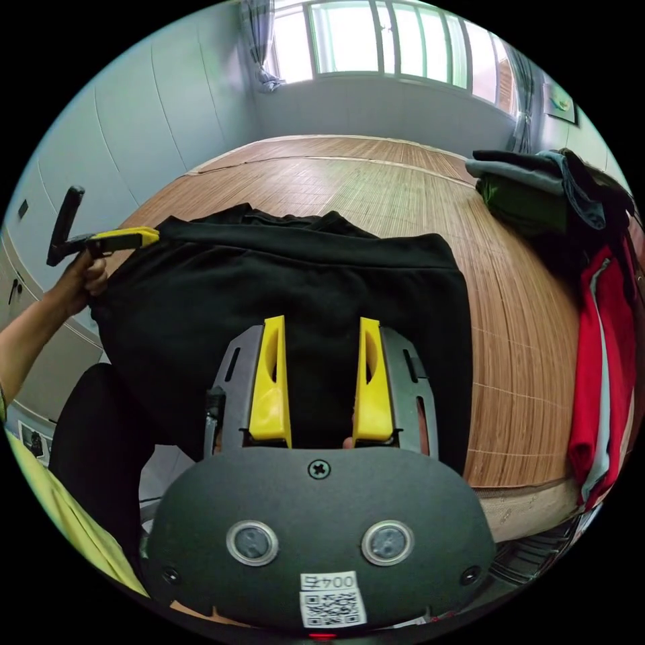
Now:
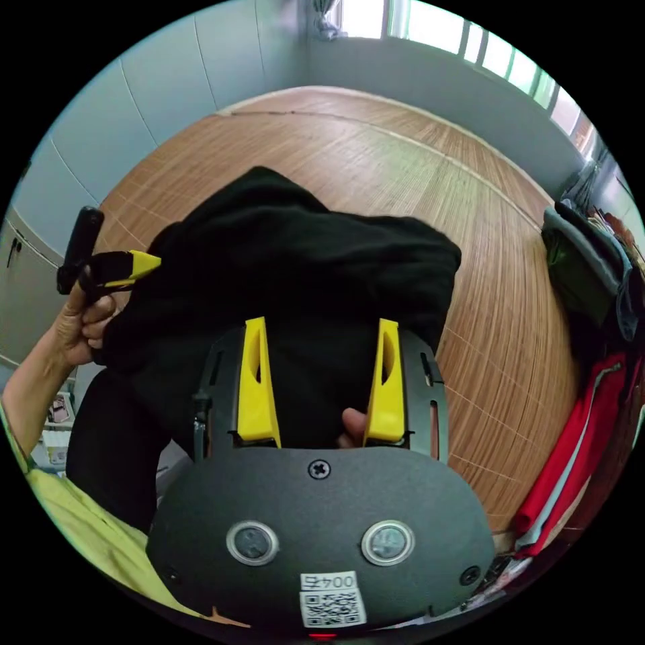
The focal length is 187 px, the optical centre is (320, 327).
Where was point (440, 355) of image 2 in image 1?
hidden
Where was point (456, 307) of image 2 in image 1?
hidden
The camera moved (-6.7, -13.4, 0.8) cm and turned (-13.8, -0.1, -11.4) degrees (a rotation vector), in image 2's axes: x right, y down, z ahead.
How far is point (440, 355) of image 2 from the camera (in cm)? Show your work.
In image 1: hidden, so can't triangulate
Depth ~ 19.2 cm
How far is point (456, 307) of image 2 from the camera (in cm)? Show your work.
In image 1: hidden, so can't triangulate
Depth ~ 20.8 cm
